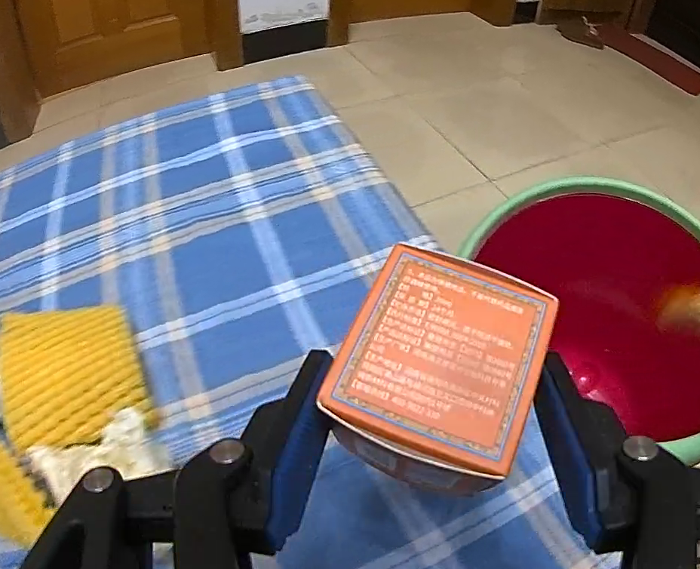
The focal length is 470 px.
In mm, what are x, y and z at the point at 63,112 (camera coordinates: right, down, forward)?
(-1144, -610, 1455)

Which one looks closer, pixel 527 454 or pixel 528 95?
pixel 527 454

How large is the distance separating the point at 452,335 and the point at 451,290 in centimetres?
1.2

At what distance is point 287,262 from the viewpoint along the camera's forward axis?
10.62 inches

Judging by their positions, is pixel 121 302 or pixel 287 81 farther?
pixel 287 81

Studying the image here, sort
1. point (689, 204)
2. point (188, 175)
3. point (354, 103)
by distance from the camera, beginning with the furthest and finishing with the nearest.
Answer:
point (354, 103) > point (689, 204) > point (188, 175)

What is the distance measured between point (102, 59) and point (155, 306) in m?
1.80

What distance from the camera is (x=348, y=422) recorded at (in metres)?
0.10

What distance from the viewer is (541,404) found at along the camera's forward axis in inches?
4.11

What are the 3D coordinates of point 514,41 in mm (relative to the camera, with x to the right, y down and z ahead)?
(718, -1111, 1812)

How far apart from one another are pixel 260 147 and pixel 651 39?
9.416ft

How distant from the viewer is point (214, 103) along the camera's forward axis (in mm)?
388

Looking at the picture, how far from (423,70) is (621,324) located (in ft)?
4.72

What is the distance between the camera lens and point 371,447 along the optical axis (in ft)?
0.33

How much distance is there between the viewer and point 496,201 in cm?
111.6

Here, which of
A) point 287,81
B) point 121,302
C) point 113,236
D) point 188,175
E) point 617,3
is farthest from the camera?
point 617,3

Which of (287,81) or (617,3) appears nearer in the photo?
(287,81)

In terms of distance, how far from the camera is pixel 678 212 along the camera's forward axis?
307mm

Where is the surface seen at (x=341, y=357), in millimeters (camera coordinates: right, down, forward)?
(-2, 16, 102)

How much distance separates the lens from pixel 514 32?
1.89m

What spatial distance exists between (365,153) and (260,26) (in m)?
1.51

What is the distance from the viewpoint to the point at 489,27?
6.260 ft

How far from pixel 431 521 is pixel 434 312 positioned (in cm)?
11.9
